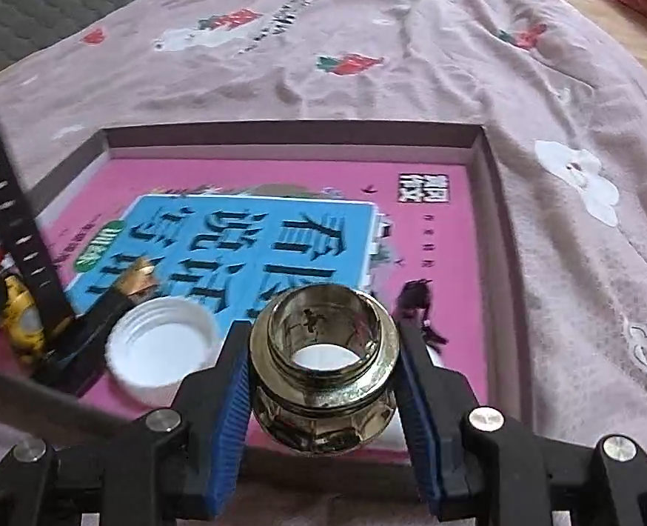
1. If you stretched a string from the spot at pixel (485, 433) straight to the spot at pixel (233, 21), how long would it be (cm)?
68.0 centimetres
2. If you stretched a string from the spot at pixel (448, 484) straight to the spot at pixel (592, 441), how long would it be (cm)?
12.2 centimetres
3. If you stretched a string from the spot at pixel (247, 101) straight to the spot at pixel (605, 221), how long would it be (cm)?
33.1 centimetres
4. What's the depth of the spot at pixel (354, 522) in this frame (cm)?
14.9 centimetres
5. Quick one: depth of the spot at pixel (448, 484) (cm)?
6.8 centimetres
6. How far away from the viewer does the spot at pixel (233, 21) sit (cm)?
60.6 centimetres
